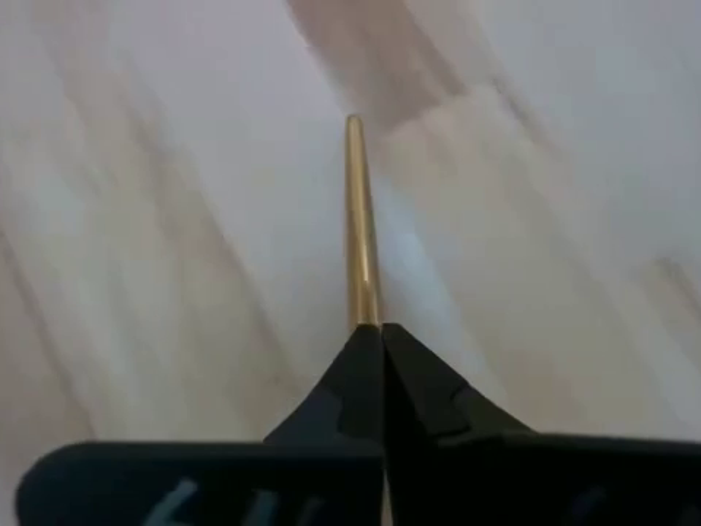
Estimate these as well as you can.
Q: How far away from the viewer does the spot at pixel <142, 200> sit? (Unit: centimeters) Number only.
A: 12.5
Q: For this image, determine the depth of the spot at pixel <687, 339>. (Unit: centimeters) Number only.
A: 12.4
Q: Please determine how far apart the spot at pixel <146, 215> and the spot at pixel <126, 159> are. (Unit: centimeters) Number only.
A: 1.7
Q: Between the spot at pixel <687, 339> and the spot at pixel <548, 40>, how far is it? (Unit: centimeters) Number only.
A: 8.7
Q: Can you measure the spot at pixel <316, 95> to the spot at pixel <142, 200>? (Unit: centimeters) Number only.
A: 5.5
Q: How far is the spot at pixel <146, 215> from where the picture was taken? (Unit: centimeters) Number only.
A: 12.4
